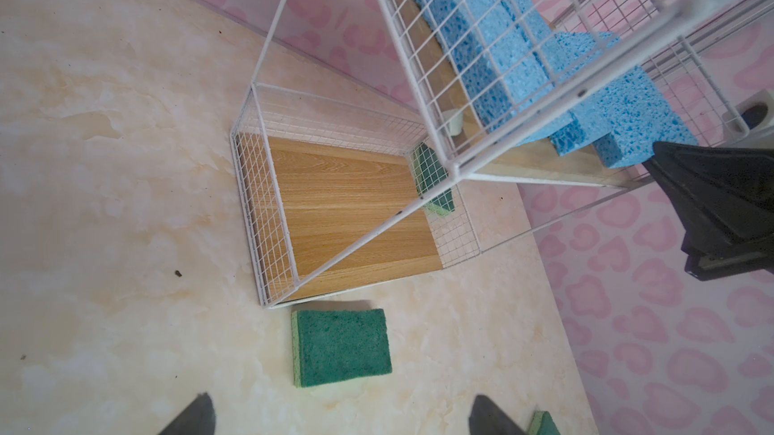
Projected onto the approach axis, the distance from the fingertips to the green sponge at pixel column 340, row 344 comes to 18 cm.
